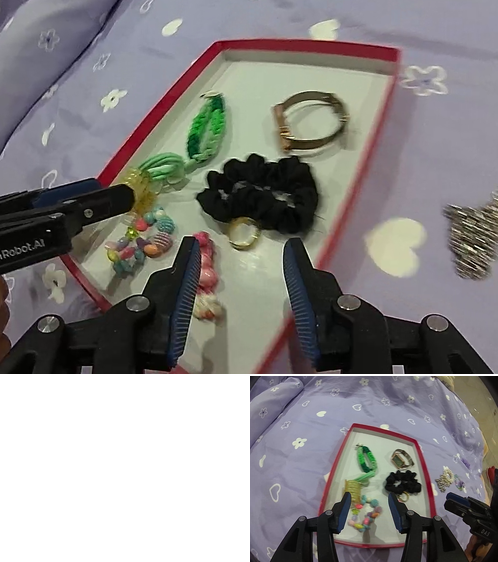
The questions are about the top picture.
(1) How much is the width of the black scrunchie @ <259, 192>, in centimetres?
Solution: I'd say 5.1cm.
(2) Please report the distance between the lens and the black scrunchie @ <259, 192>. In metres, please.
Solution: I'd say 0.198m.
